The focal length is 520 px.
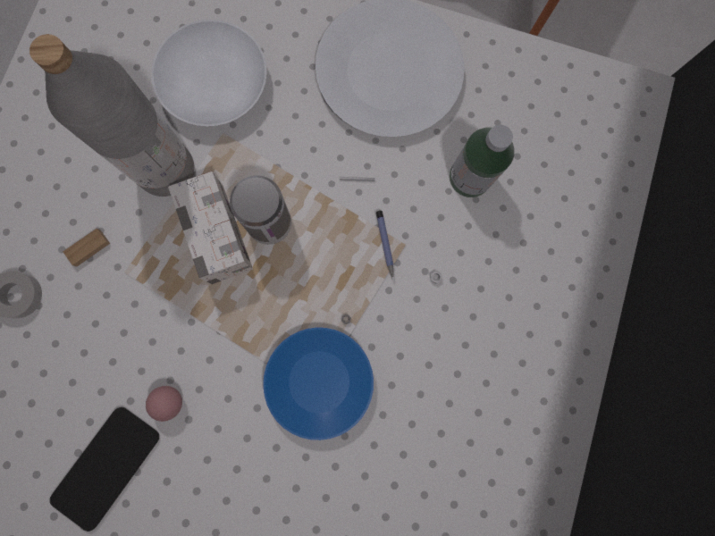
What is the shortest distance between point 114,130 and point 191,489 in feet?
1.559

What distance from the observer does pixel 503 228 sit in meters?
0.774

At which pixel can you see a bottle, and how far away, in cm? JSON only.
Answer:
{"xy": [111, 115], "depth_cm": 53.1}

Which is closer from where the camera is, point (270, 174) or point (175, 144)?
point (175, 144)

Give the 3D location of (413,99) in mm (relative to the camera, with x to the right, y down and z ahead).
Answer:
(86, -260, 797)

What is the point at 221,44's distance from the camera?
31.30 inches

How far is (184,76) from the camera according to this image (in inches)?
31.19

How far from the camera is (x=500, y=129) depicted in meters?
0.634

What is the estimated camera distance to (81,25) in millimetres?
805

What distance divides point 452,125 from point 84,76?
0.508m

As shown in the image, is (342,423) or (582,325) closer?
(342,423)

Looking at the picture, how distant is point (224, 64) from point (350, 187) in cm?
27.4

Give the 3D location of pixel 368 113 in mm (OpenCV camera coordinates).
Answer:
(17, -234, 785)

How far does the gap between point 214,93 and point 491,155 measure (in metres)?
0.429

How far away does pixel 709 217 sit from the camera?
623 mm

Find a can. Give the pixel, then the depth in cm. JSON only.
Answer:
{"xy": [261, 209], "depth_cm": 64.1}

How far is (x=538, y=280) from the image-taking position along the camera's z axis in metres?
0.763

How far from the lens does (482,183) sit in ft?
2.339

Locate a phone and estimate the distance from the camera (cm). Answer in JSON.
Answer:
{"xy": [104, 469], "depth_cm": 69.9}

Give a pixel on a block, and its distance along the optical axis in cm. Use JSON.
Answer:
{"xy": [86, 247], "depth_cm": 73.9}

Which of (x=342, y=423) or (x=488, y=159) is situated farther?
(x=342, y=423)
